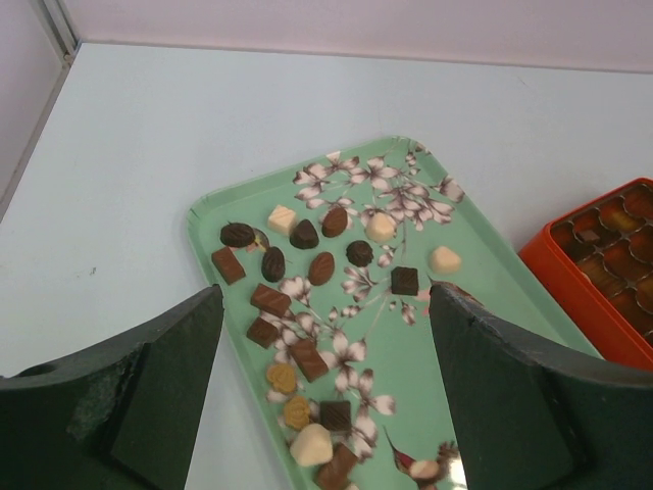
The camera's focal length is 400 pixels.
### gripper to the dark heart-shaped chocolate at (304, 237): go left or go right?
left

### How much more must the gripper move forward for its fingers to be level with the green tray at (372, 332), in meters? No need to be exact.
about 0.10 m

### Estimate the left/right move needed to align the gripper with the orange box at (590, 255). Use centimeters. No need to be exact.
right: 27 cm

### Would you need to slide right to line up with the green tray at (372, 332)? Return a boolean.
true

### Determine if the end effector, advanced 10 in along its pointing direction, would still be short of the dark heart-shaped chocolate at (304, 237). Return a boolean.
false

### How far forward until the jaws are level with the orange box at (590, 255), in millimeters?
about 174 mm

